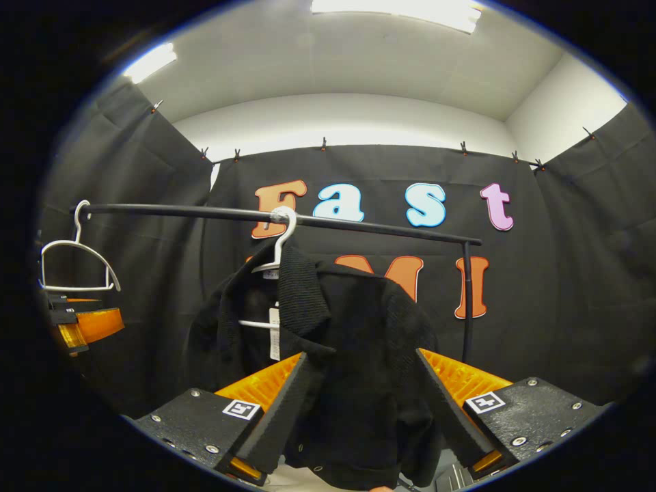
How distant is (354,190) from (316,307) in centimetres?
93.8

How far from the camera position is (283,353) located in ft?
0.824

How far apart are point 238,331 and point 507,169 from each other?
1597 millimetres

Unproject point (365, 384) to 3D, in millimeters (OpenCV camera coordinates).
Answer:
(39, 186, 207)

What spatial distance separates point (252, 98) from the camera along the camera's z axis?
7.768ft

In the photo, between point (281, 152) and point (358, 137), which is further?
point (358, 137)

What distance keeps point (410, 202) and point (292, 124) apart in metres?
1.875

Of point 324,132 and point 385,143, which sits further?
point 324,132

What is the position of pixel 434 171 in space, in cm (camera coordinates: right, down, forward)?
(57.6, -48.0, 104.1)

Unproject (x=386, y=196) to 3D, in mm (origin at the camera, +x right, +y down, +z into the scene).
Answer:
(287, -283, 1036)

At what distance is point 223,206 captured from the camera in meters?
1.248

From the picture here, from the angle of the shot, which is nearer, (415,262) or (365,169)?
(415,262)

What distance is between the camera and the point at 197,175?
46.88 inches

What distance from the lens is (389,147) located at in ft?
3.832

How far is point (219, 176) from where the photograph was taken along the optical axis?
53.46 inches

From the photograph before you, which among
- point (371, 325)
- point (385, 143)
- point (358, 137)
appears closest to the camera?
point (371, 325)

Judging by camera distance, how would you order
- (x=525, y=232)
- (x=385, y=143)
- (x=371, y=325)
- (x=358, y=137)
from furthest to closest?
(x=358, y=137), (x=385, y=143), (x=525, y=232), (x=371, y=325)

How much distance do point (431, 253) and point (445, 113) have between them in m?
2.705

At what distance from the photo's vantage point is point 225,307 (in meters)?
0.310

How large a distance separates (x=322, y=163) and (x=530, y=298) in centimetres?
143.2

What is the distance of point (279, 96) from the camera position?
2356 mm

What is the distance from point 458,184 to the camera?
978mm

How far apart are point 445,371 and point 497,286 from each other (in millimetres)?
995
